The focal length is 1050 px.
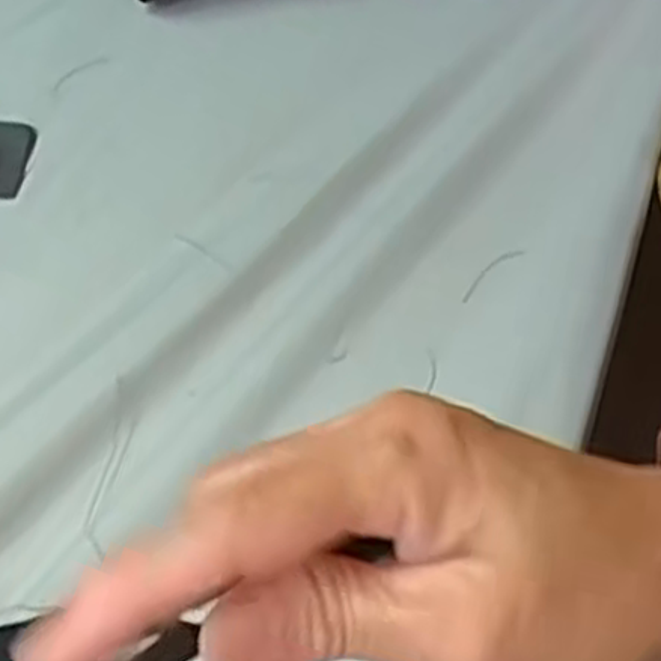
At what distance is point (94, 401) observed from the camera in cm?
39.5

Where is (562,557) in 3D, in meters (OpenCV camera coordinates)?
(0.048, 0.046, 0.217)

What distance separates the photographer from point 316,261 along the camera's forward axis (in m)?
0.432

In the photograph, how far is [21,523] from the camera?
0.370m

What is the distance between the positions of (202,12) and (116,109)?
7.3 centimetres

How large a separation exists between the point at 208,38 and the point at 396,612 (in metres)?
0.363

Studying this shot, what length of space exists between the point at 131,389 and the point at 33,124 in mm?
164

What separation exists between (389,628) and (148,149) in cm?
31.5

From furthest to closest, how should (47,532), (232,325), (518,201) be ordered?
(518,201) > (232,325) > (47,532)

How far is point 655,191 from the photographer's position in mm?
465

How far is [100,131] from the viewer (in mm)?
489

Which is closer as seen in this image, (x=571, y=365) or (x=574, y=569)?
(x=574, y=569)

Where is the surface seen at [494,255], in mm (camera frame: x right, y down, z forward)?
(70, -32, 440)

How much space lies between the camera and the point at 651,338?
0.492 metres

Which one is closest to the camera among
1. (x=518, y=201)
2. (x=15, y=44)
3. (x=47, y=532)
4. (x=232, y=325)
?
(x=47, y=532)

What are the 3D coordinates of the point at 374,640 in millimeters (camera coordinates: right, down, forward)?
(9, 63, 221)

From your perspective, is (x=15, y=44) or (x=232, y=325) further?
(x=15, y=44)

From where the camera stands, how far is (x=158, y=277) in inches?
17.11

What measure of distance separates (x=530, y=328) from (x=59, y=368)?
7.23 inches

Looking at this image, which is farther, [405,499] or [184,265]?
[184,265]

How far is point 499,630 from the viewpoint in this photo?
0.702ft

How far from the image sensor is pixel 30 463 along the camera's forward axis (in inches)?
15.01

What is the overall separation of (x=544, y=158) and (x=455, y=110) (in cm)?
4.7
